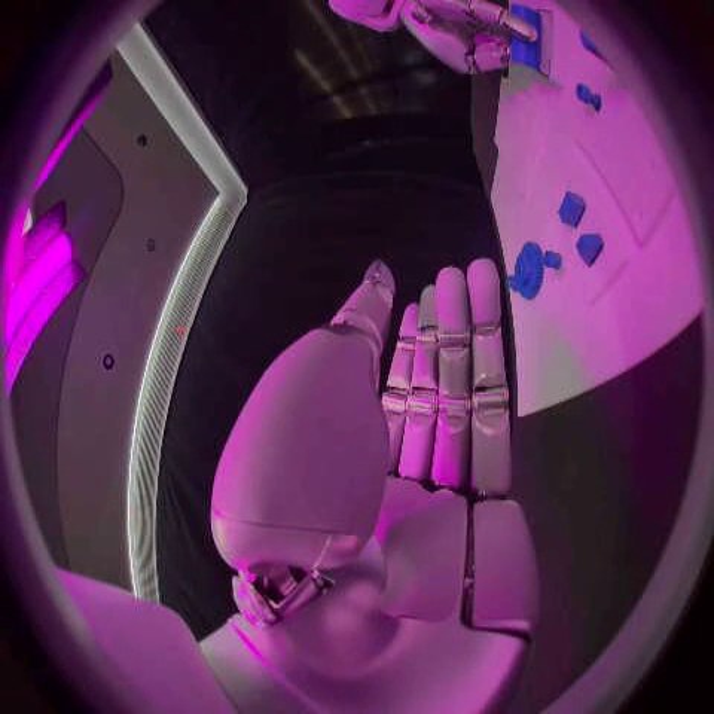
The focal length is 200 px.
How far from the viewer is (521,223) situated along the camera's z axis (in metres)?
0.21

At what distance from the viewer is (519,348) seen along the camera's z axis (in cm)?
24.6

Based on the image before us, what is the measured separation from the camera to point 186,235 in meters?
1.10

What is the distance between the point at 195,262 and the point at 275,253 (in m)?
0.83

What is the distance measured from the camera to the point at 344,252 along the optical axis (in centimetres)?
77.8

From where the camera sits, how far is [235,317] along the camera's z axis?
3.240 ft

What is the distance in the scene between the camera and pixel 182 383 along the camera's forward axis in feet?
3.73

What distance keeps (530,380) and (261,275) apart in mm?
1128

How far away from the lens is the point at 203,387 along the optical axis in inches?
39.42

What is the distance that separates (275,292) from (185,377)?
95.2 cm

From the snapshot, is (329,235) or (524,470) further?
(329,235)

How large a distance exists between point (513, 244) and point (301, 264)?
2.699 feet

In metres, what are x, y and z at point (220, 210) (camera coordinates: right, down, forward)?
(-1.093, -0.944, 1.236)

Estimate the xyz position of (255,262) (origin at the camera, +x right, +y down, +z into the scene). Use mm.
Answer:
(-590, -439, 1028)

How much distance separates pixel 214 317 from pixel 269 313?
1.820ft

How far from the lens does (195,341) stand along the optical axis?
115.4 cm

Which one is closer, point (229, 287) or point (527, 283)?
point (527, 283)

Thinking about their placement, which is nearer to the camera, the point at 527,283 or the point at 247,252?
the point at 527,283

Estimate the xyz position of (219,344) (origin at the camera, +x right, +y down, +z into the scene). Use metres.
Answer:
(-0.796, -0.062, 1.006)

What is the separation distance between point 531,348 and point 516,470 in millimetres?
147

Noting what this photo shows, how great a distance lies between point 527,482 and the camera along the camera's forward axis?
0.19 m
